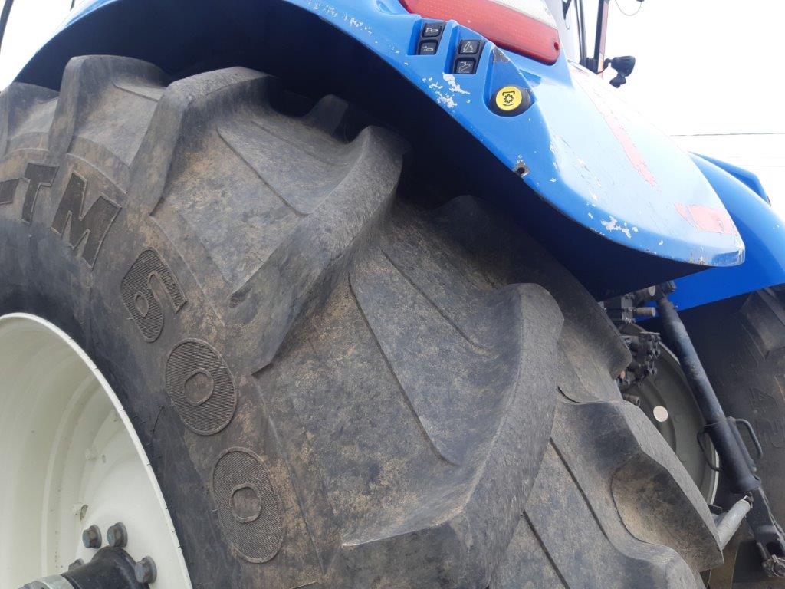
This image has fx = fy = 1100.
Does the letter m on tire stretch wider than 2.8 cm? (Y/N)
Y
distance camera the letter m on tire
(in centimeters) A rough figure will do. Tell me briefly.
I'd say 89 cm.
